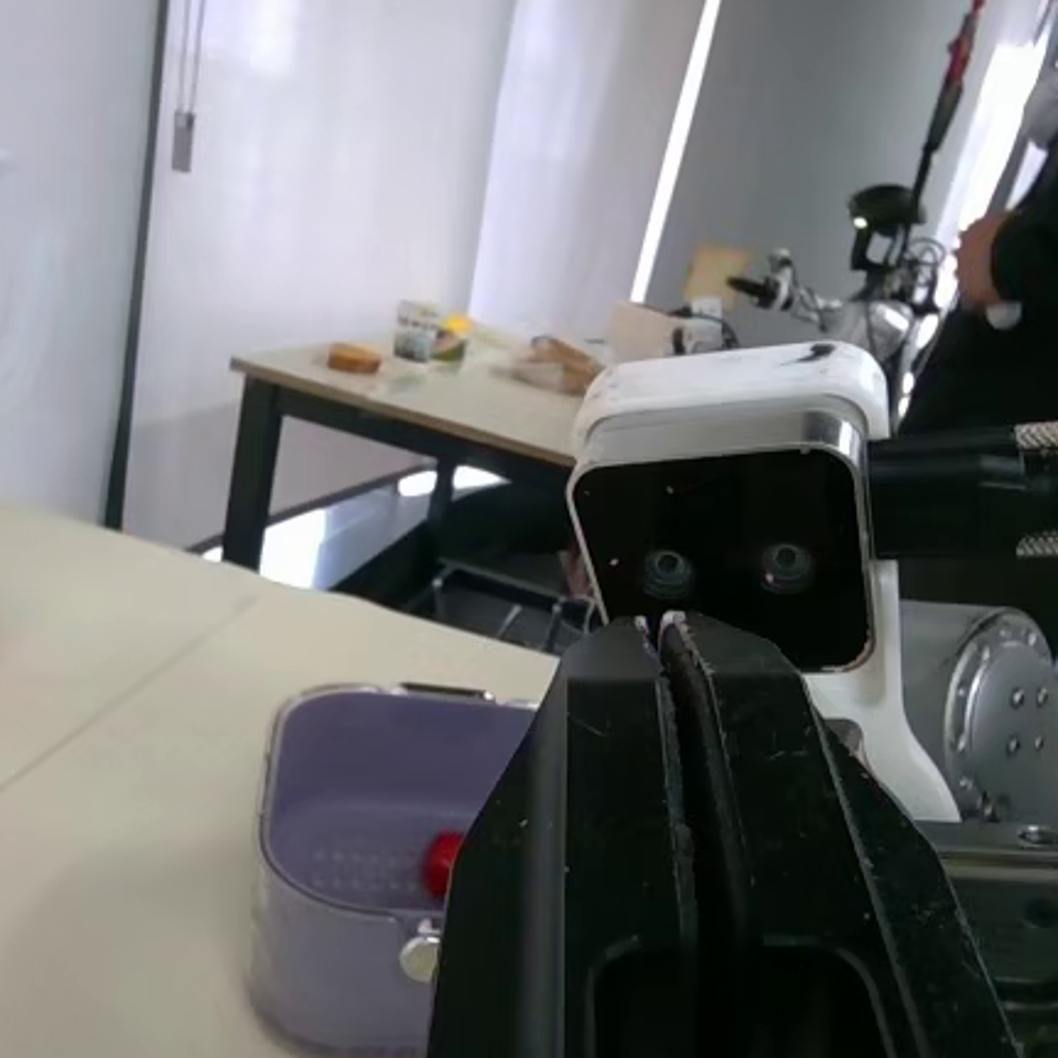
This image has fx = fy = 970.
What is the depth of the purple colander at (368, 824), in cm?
37.7
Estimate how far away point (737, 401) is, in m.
0.14
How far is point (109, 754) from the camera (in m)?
0.46
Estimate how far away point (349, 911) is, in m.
0.31
